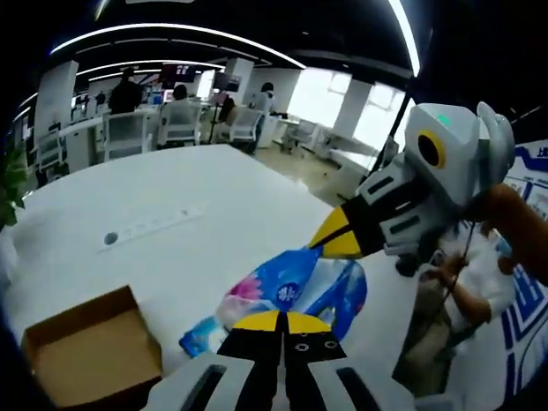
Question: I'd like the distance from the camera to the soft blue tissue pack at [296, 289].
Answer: About 13.0 cm

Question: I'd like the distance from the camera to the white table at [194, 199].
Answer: About 51.6 cm

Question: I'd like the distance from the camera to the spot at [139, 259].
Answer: About 29.4 cm

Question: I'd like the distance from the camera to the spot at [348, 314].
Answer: About 13.0 cm

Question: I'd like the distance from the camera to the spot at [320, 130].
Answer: About 412.1 cm

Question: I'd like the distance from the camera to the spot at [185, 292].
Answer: About 27.3 cm

